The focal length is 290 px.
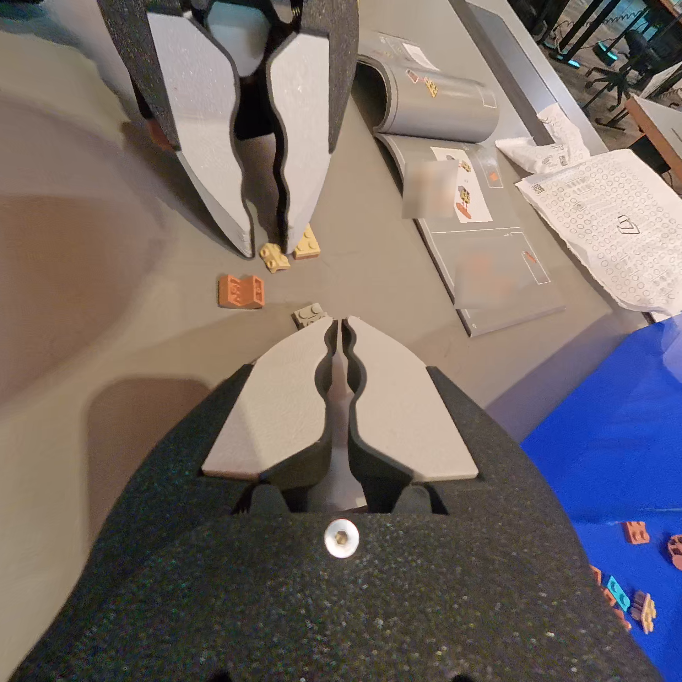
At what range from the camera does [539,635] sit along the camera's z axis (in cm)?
4.0

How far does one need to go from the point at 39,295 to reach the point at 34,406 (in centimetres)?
4.9

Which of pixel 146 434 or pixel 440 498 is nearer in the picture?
pixel 440 498

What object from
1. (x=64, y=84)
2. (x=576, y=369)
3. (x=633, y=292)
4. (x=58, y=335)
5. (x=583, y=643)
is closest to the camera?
(x=583, y=643)

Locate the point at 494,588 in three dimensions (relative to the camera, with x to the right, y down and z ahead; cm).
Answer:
(2.4, 3.8, 4.4)

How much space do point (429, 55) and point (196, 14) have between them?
1.157ft

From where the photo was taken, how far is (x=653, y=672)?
4.1cm

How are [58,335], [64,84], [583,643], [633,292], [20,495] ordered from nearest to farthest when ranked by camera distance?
[583,643]
[20,495]
[58,335]
[64,84]
[633,292]

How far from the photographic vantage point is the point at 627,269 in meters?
0.28

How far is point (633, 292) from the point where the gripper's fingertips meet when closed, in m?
0.32

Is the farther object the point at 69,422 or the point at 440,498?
the point at 69,422

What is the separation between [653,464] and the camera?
0.10 meters

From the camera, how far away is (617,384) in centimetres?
18.4

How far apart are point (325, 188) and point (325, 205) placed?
0.053ft

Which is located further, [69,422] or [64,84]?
[64,84]

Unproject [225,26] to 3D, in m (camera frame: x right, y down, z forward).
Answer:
(-0.049, -0.133, 0.121)

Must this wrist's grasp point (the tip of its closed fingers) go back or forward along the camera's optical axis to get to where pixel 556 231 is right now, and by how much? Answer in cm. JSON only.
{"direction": "forward", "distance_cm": 14.5}

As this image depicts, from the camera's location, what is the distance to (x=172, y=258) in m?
0.15

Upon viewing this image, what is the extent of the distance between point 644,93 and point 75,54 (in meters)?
4.49

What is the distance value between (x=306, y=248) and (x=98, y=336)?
0.11 m

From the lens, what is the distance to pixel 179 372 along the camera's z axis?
0.13 meters

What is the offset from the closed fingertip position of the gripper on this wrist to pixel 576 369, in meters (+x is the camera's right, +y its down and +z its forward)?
(0.193, 0.033, 0.090)

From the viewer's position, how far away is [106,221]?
14.6 centimetres

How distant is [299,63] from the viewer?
0.395 feet

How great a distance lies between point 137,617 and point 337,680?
2.9cm

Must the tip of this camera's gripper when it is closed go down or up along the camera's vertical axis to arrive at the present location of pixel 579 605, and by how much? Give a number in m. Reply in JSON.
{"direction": "down", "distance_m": 0.052}

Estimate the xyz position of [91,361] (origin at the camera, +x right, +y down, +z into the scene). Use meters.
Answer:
(-0.108, 0.009, 0.123)
